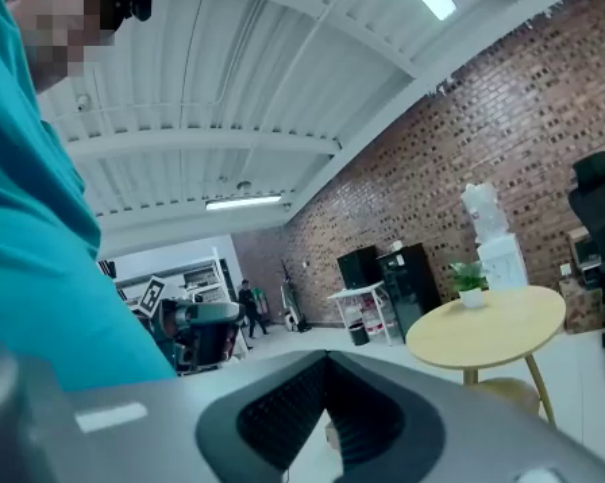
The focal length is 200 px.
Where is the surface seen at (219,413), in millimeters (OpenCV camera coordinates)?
(-30, 57, 55)

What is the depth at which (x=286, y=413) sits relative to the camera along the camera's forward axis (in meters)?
0.07

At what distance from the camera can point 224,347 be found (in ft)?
0.91

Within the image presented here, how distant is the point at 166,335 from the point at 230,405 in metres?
0.27

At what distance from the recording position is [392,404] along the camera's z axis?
0.188ft

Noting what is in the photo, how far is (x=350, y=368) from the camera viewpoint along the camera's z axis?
84 mm

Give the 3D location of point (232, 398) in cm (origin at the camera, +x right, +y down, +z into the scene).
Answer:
(-2.7, 5.6, 6.1)

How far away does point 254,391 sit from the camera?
6.6 cm

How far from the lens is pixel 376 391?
66 mm

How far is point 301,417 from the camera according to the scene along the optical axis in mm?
80

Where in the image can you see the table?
(492,312)

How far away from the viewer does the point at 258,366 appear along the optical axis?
84 millimetres
